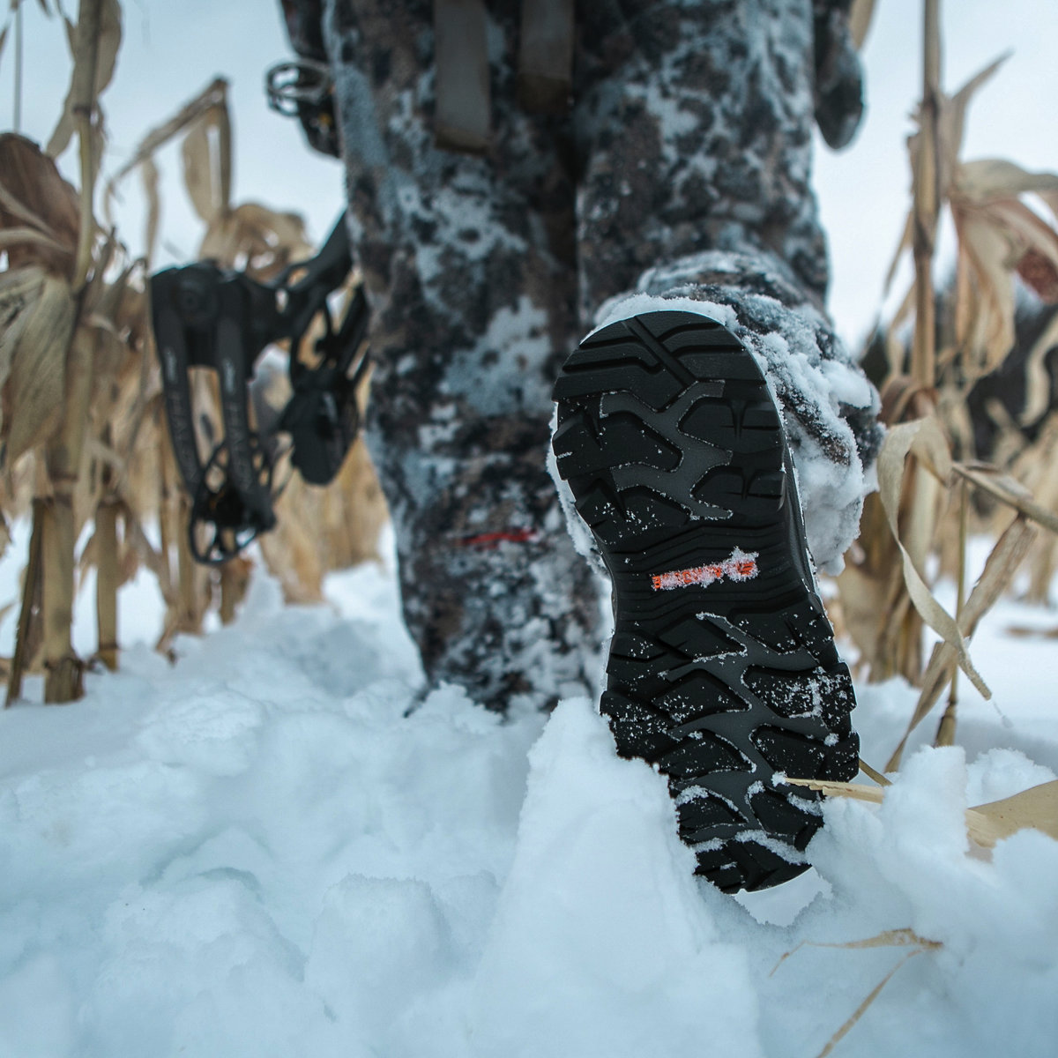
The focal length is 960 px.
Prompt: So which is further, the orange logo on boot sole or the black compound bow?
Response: The black compound bow

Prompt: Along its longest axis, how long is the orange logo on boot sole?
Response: About 0.049 m

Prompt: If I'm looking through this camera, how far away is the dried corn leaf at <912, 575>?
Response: About 0.532 m

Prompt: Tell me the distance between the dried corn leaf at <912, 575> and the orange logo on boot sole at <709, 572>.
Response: About 0.150 m

